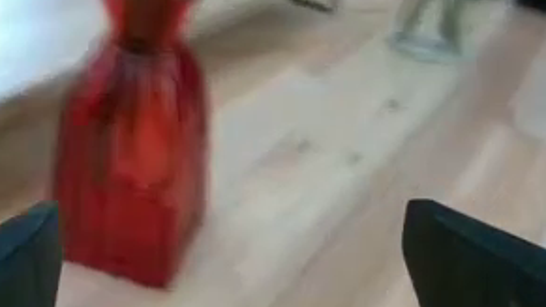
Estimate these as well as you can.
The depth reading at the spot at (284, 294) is 9.4 inches.
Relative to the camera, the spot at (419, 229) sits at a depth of 4.1 inches.
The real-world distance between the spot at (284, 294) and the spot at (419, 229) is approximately 5.6 inches.
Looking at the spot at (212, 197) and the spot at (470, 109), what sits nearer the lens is the spot at (212, 197).
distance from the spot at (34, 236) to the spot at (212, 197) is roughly 7.7 inches
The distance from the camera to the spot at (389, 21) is 20.8 inches.
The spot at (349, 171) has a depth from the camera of 12.6 inches.
